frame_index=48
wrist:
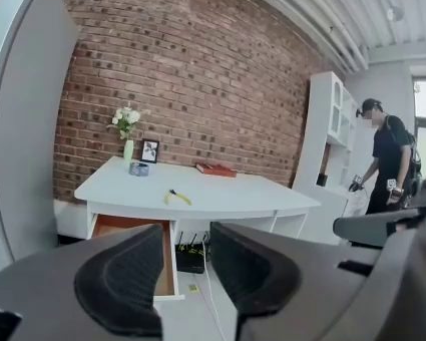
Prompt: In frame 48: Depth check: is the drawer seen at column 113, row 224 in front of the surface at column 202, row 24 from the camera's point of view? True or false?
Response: true

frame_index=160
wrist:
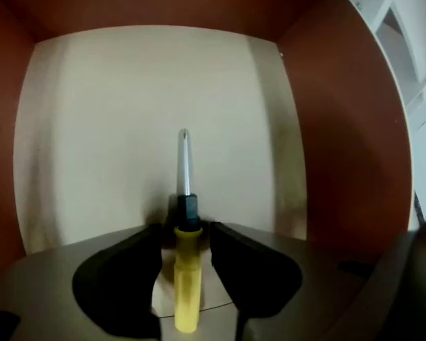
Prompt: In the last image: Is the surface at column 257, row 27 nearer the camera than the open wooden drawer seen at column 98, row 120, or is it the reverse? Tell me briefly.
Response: That's the open wooden drawer seen at column 98, row 120.

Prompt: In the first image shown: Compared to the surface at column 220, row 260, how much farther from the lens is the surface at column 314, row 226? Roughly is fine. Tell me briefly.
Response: 128cm farther.

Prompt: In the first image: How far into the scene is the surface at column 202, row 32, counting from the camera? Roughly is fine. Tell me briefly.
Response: Depth: 84cm.

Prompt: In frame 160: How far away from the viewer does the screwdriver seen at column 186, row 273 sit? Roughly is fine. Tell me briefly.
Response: It's about 10cm away.

